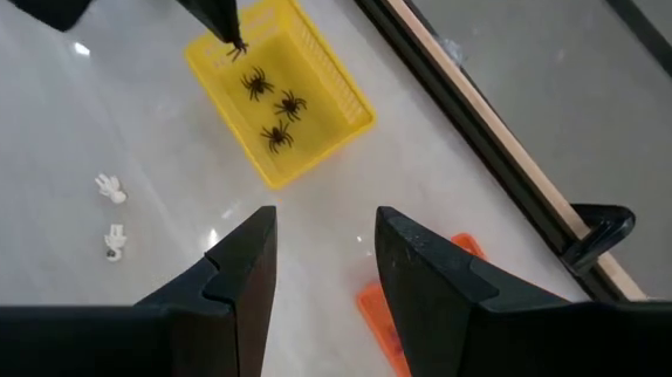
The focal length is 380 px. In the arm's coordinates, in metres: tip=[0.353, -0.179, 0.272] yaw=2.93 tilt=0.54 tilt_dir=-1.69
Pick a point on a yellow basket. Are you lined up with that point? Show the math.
Yellow basket: at (292, 54)
Spot straight below the gripper: (324, 231)
Gap right in the picture ≈ -0.032 m
Gap up in the picture ≈ 0.178 m
Picture right, in the arm's axes = (cos(yaw), sin(yaw)) = (cos(2.93), sin(2.93)) = (-0.978, 0.210)
Picture up, in the arm's axes = (-sin(yaw), cos(yaw)) = (-0.210, -0.978)
Move = gap right · picture right + gap up · picture up = -0.032 · (-0.978, 0.210) + 0.178 · (-0.210, -0.978) = (-0.006, -0.181) m
New position = tip + move = (0.353, -0.179) + (-0.006, -0.181) = (0.347, -0.360) m
Distance to move = √((-0.006)² + (-0.181)²) = 0.181 m
Lined up (within 0.02 m)? 0.181 ≥ 0.02, so no
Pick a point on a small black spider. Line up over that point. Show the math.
Small black spider: at (255, 83)
Spot straight below the gripper: (324, 231)
Gap right in the picture ≈ -0.069 m
Gap up in the picture ≈ 0.148 m
Picture right, in the arm's axes = (cos(yaw), sin(yaw)) = (cos(2.93), sin(2.93)) = (-0.978, 0.210)
Picture up, in the arm's axes = (-sin(yaw), cos(yaw)) = (-0.210, -0.978)
Move = gap right · picture right + gap up · picture up = -0.069 · (-0.978, 0.210) + 0.148 · (-0.210, -0.978) = (0.036, -0.159) m
New position = tip + move = (0.353, -0.179) + (0.036, -0.159) = (0.389, -0.338) m
Distance to move = √(0.036² + (-0.159)²) = 0.163 m
Already lined up (within 0.02 m)? 0.163 ≥ 0.02, so no
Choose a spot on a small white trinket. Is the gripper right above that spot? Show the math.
Small white trinket: at (109, 184)
Spot straight below the gripper: (324, 231)
Gap right in the picture ≈ -0.212 m
Gap up in the picture ≈ 0.044 m
Picture right, in the arm's axes = (cos(yaw), sin(yaw)) = (cos(2.93), sin(2.93)) = (-0.978, 0.210)
Picture up, in the arm's axes = (-sin(yaw), cos(yaw)) = (-0.210, -0.978)
Move = gap right · picture right + gap up · picture up = -0.212 · (-0.978, 0.210) + 0.044 · (-0.210, -0.978) = (0.198, -0.088) m
New position = tip + move = (0.353, -0.179) + (0.198, -0.088) = (0.551, -0.267) m
Distance to move = √(0.198² + (-0.088)²) = 0.217 m
Lined up (within 0.02 m)? 0.217 ≥ 0.02, so no
